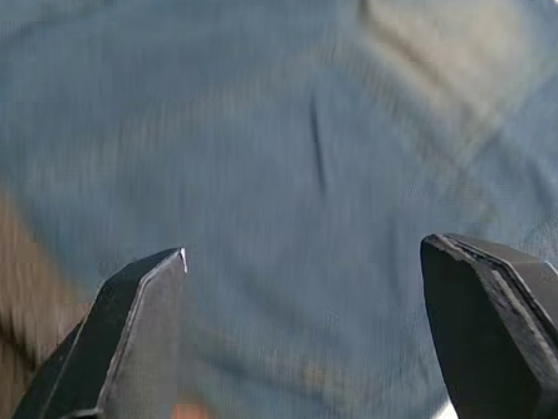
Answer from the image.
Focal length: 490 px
point-to-point distance point (254, 146)–point (348, 345) (centimeters) ... 9.7
point-to-point distance point (128, 118)–point (383, 315) (centimeters) ... 13.4
point-to-point distance point (91, 324)–point (171, 351) (centimeters) ... 2.3
depth reading for point (91, 324) (centimeters) ... 7.2
camera distance difference point (254, 146) vs point (356, 359) (centimeters) ... 3.9
